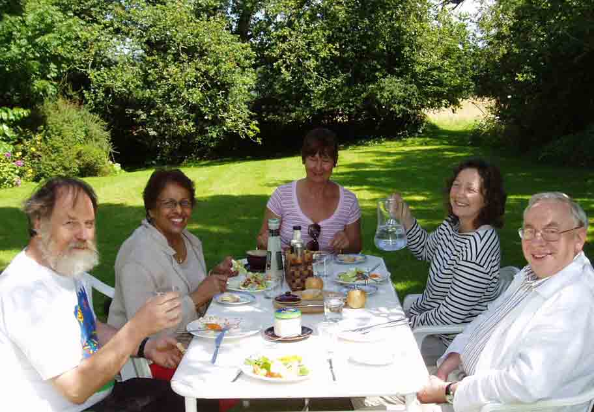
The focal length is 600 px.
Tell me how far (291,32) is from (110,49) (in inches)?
231

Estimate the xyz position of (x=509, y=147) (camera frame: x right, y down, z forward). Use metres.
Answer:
(6.39, -1.76, 17.97)

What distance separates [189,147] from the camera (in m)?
20.0

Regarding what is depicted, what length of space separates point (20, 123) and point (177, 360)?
14361 millimetres

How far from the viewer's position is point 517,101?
53.4ft

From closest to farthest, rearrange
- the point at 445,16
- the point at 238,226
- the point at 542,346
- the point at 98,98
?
1. the point at 542,346
2. the point at 238,226
3. the point at 98,98
4. the point at 445,16

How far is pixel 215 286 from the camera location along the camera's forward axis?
318 cm

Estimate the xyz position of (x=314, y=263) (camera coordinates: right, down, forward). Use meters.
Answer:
(0.11, 0.35, 3.66)

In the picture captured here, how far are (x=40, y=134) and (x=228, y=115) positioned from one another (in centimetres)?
595

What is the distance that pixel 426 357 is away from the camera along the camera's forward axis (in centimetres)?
320

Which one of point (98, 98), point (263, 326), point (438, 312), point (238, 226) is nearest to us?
point (263, 326)

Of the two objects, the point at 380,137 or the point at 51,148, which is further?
the point at 380,137

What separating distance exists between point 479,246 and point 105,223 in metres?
7.35

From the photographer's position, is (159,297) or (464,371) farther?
(464,371)

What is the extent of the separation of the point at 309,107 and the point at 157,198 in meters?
17.7

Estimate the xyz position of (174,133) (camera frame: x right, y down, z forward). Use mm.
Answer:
(-3883, -2298, 19016)

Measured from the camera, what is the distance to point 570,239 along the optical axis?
236 centimetres

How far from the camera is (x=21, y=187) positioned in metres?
13.5

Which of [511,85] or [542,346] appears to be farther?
[511,85]

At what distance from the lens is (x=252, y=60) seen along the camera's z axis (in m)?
19.6

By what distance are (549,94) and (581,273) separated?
14639 millimetres

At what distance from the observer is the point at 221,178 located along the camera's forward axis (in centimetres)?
1401

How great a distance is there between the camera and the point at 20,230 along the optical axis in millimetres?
8953
